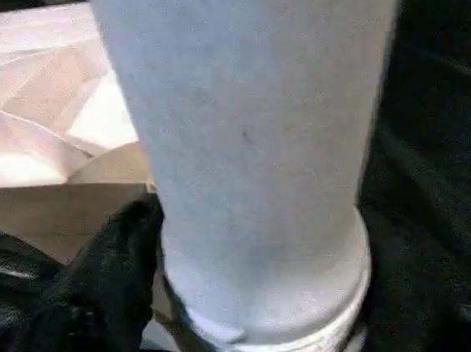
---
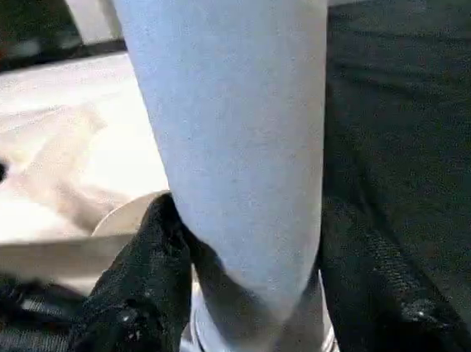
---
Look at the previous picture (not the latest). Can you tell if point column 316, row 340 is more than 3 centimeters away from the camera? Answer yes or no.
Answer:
yes
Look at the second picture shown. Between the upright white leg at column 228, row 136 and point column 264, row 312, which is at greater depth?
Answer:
point column 264, row 312
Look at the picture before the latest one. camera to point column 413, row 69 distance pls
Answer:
31 centimeters
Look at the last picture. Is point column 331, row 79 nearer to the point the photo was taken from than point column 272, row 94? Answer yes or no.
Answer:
no
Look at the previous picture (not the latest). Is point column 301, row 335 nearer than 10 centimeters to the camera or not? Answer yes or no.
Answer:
yes
